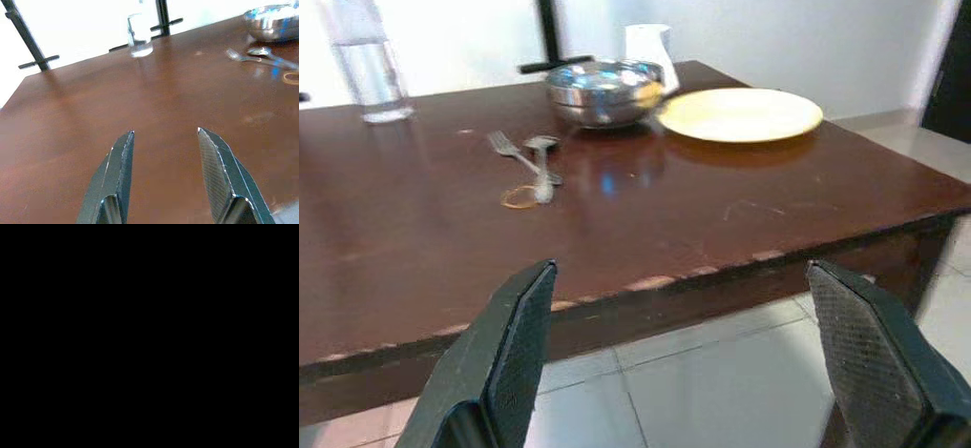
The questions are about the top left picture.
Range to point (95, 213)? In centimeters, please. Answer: 6.1 centimeters
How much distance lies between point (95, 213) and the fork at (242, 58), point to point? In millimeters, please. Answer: 452 millimeters
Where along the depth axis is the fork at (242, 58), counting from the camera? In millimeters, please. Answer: 425 millimeters
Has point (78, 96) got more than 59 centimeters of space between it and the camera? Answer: no
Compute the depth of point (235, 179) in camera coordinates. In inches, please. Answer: 2.8 inches
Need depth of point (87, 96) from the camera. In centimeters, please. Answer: 43.2 centimeters
